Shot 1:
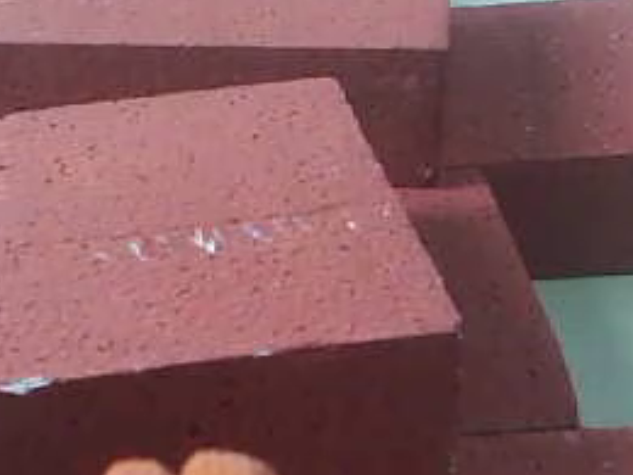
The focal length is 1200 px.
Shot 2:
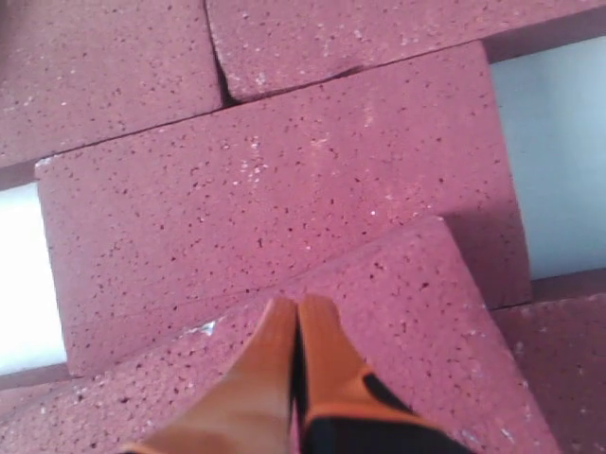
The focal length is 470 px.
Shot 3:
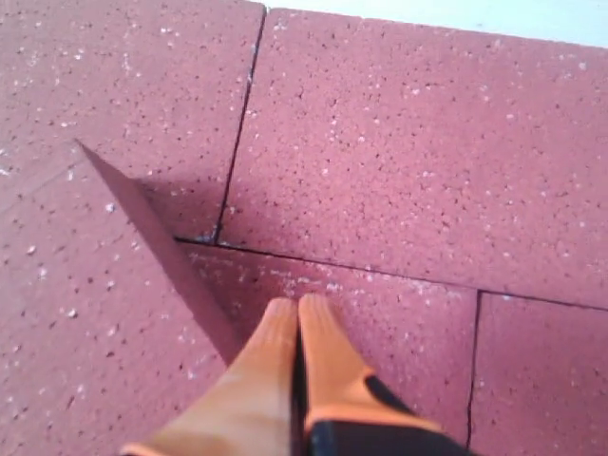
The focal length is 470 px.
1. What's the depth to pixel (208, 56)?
22.0 cm
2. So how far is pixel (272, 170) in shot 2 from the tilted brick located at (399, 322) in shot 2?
9.9 cm
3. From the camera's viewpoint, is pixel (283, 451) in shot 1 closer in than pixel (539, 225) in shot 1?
yep
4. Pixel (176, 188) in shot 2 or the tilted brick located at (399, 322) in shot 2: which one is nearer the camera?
the tilted brick located at (399, 322) in shot 2
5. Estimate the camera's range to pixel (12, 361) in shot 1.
23.9 cm
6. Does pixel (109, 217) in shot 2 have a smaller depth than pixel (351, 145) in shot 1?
yep
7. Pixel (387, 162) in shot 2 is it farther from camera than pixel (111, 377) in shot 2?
yep
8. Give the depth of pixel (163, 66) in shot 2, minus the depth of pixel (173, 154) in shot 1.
-6.5 cm
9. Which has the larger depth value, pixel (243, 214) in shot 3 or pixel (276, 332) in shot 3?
pixel (243, 214) in shot 3
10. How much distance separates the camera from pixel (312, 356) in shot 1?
24.5 cm
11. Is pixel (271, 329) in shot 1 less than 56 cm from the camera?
yep
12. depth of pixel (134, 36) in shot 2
24.4 cm
